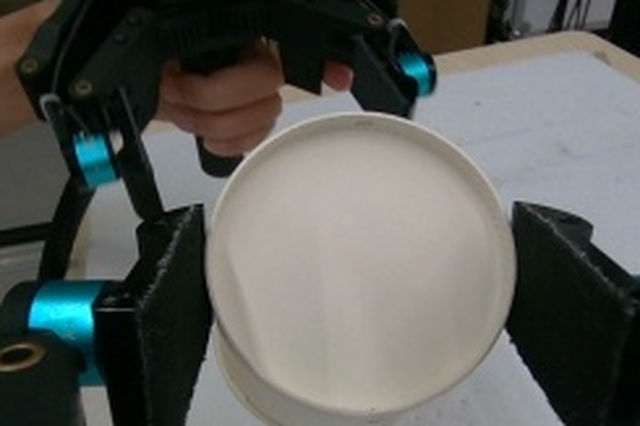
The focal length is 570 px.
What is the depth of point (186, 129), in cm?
26.3
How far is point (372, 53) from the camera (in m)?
0.20
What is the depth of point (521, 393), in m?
0.29
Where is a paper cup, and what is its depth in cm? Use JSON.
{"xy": [361, 273], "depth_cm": 10.0}
